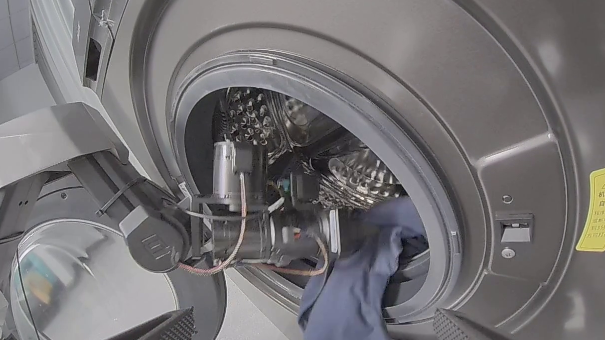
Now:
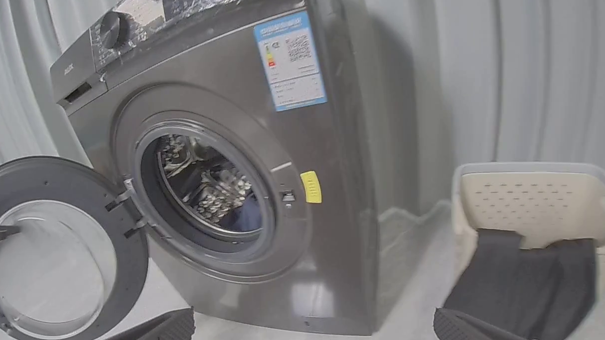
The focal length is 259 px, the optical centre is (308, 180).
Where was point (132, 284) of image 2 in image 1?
[201, 328]
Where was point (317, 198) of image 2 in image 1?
[603, 241]
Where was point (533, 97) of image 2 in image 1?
out of view
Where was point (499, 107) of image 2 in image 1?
out of view
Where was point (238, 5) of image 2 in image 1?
out of view
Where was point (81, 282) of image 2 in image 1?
[131, 323]
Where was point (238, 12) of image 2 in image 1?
out of view
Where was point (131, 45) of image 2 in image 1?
out of view
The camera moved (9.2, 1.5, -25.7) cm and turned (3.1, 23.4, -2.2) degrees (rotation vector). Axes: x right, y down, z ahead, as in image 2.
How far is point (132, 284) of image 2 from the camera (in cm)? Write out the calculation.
In image 1: (201, 328)
Lens distortion: too large to triangulate
Depth by eye ≈ 53.1 cm
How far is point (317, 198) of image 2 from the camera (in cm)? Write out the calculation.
In image 1: (603, 241)
Lens distortion: too large to triangulate
Depth by eye ≈ 39.5 cm
